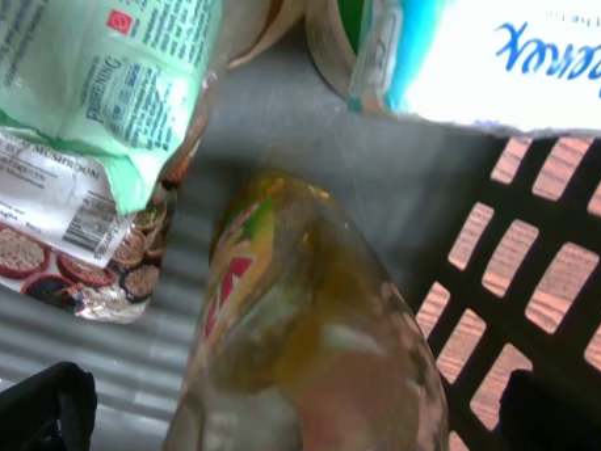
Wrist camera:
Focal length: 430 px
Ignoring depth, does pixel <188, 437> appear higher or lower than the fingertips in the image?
lower
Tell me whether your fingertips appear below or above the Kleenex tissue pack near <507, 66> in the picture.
below
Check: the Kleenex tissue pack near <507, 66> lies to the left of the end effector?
nope
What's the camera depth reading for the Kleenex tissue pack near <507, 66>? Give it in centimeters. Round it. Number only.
6
